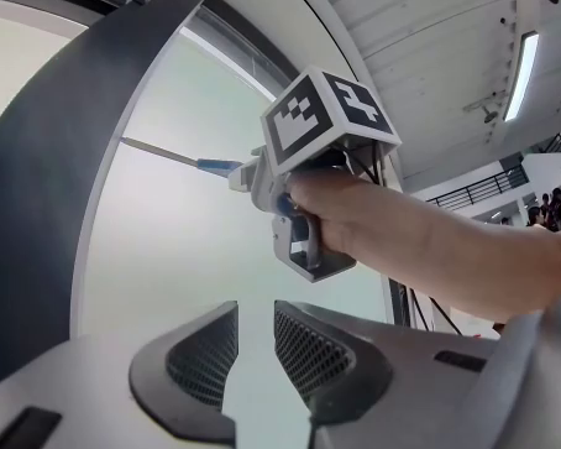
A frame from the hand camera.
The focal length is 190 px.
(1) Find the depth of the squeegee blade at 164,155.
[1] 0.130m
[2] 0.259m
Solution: 2
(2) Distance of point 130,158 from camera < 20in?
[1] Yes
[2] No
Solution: 1
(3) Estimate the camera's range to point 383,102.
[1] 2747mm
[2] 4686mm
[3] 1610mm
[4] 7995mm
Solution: 3
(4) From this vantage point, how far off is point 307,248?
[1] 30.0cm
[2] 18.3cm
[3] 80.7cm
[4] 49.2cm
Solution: 2
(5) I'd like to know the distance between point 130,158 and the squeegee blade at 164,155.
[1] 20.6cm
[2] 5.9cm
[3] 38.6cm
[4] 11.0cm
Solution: 2
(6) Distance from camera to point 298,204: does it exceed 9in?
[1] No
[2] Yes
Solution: 1
